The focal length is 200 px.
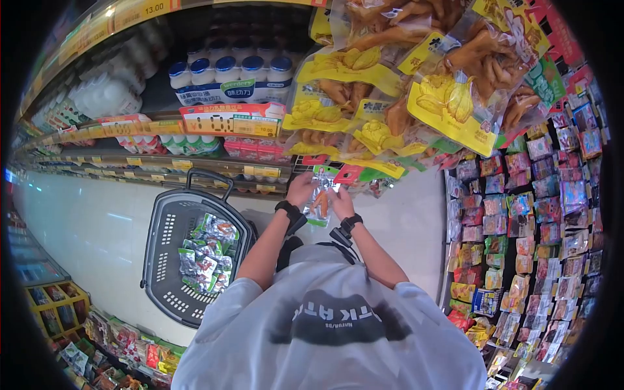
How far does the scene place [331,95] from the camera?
232 mm

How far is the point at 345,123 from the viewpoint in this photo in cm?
30.6

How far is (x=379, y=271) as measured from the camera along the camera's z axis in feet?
1.314

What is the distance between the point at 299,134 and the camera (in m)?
0.340

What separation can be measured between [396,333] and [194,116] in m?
0.477

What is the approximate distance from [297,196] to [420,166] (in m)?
0.329

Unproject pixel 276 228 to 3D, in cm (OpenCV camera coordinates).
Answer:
(-7.8, 8.3, 43.5)

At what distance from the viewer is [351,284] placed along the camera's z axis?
0.351m

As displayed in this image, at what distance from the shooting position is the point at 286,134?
1.157 feet

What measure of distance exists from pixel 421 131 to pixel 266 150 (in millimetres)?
398

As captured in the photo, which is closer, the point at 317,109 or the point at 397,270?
the point at 317,109

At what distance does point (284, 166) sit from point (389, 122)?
0.434m

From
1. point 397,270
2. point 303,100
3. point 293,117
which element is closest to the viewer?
point 303,100

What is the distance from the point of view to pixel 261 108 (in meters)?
0.310

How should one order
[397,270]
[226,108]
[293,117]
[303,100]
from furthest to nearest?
[397,270]
[226,108]
[293,117]
[303,100]

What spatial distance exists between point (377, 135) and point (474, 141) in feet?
0.471

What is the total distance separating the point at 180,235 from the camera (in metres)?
0.736

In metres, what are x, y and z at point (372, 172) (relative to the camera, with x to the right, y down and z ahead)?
(0.174, -0.052, 0.544)

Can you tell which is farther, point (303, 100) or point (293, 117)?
point (293, 117)

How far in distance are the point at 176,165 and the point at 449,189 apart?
199.2cm

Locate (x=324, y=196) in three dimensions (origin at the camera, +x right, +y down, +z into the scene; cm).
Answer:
(4.1, 1.7, 59.9)

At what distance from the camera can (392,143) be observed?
0.273m
